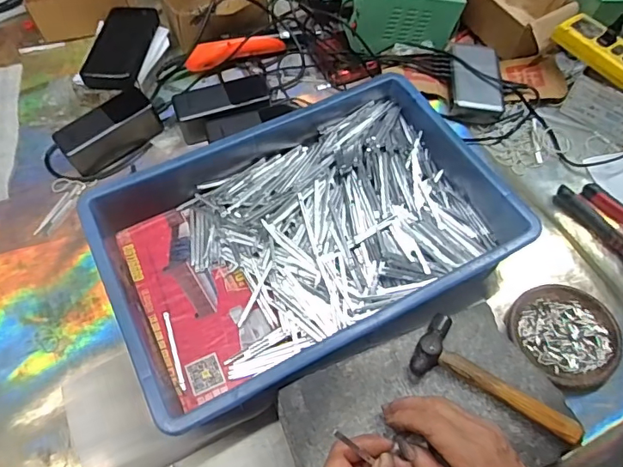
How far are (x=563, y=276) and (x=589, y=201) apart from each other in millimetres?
121

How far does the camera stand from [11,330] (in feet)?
1.807

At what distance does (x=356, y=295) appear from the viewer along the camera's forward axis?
0.538 metres

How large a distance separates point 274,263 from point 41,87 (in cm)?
48.4

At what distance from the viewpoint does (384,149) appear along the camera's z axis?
0.621 meters

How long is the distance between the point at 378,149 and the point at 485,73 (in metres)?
0.245

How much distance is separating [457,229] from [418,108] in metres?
0.164

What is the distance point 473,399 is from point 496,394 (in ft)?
0.068

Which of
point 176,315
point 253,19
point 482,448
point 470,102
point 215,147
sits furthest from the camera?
point 253,19

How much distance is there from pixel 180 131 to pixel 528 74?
0.522 metres

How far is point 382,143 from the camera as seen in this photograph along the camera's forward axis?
0.624 meters

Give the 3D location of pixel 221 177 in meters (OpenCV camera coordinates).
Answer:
(-0.115, -0.072, 0.627)

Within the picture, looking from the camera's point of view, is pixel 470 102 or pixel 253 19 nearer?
pixel 470 102

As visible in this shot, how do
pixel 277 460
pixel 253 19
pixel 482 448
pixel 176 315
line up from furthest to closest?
pixel 253 19, pixel 176 315, pixel 277 460, pixel 482 448

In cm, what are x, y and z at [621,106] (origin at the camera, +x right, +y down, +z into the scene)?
(41.5, -17.1, 65.9)

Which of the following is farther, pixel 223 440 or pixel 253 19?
pixel 253 19

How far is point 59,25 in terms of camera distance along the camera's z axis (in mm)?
783

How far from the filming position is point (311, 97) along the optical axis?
732 millimetres

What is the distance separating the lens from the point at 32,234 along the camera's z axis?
1.996 ft

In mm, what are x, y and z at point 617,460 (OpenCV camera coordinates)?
(306, 227, 493)

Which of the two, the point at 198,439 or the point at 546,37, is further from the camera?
the point at 546,37

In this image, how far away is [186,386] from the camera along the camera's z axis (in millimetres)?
513

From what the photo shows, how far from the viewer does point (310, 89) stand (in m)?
0.740
